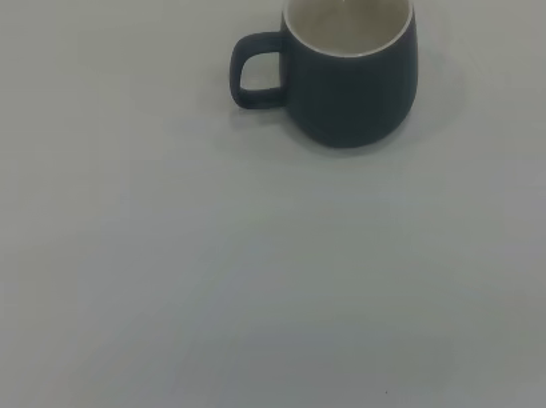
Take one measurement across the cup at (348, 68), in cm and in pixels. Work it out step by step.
Actual size ≈ 12.5 cm
Edge pixels: (230, 68), (417, 68)
Size in the image = 417 − 230 = 187 px
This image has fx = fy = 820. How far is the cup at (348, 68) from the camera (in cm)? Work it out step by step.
Depth = focal length × actual size / size in the image = 820 × 12.5 / 187 = 54.8 cm
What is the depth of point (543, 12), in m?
0.630
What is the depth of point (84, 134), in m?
0.587
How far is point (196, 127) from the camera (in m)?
0.589
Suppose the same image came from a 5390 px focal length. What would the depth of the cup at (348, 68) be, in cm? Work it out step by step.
Depth = focal length × actual size / size in the image = 5390 × 12.5 / 187 = 360.3 cm
